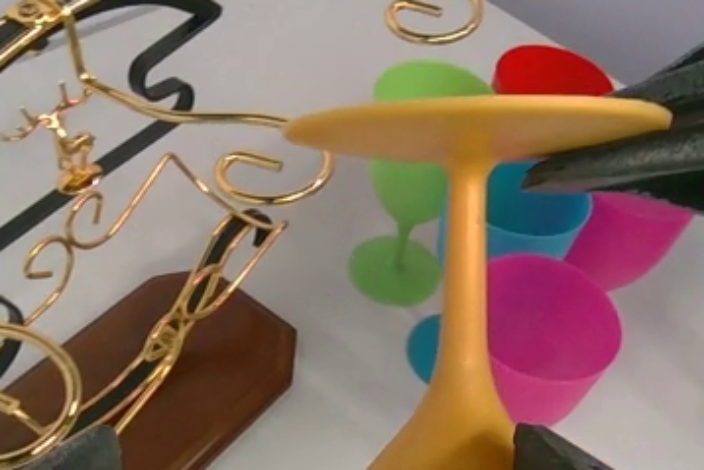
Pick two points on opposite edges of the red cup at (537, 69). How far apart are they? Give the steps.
True size ≈ 7.6 cm
Edge pixels: (496, 69), (602, 71)
Size in the image = sqrt((602 - 496)^2 + (71 - 69)^2) = 106 px
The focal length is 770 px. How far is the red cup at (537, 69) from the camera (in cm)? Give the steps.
Depth = focal length * true size / size in the image = 770 * 7.6 / 106 = 55.2 cm
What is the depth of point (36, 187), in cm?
63.9
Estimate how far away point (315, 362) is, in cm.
56.3
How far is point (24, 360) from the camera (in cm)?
53.8
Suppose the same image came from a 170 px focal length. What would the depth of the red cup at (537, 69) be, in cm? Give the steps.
Depth = focal length * true size / size in the image = 170 * 7.6 / 106 = 12.2 cm
